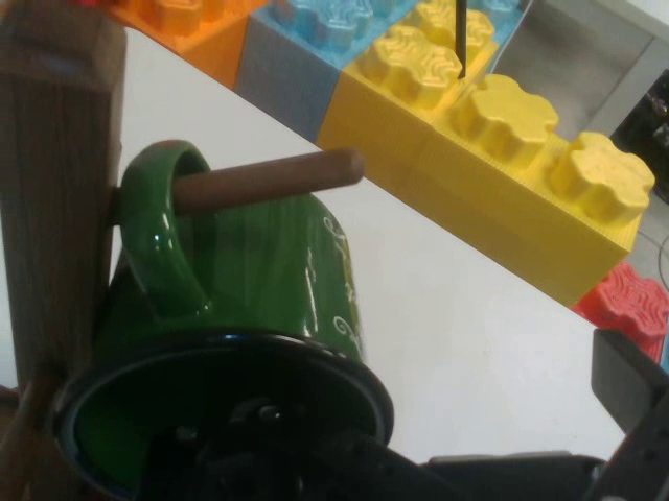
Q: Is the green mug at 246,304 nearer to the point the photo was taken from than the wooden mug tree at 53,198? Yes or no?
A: no
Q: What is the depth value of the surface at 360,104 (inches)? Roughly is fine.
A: 34 in
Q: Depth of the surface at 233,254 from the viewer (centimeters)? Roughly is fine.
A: 17 cm
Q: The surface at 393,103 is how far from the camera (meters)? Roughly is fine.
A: 0.84 m
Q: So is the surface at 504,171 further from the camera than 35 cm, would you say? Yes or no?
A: yes
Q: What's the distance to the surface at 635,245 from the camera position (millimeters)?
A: 1652 mm
